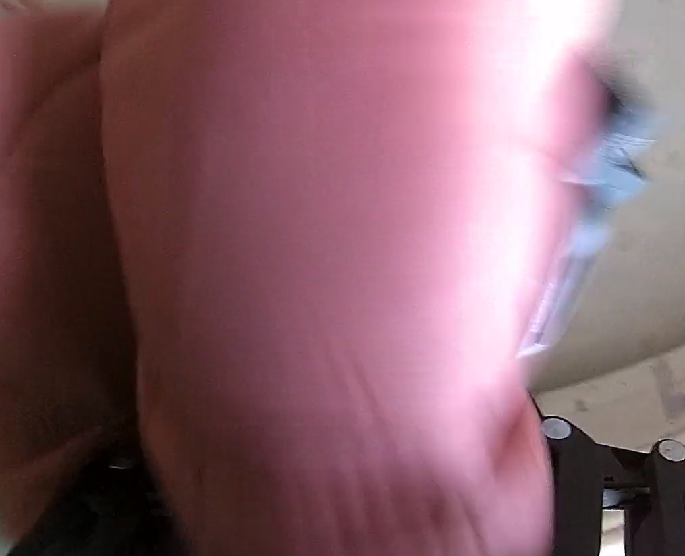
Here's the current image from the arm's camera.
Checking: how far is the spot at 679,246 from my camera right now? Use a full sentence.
Measured from the camera, the spot at 679,246 is 98.5cm away.
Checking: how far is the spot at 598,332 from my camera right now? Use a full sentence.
Measured from the camera, the spot at 598,332 is 107.2cm away.
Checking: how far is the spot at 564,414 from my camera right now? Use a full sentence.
Measured from the camera, the spot at 564,414 is 85.4cm away.
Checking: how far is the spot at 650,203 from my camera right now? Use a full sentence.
Measured from the camera, the spot at 650,203 is 99.7cm away.
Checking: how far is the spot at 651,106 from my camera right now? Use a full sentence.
Measured from the camera, the spot at 651,106 is 96.0cm away.
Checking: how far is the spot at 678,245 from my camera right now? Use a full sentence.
Measured from the camera, the spot at 678,245 is 98.5cm away.
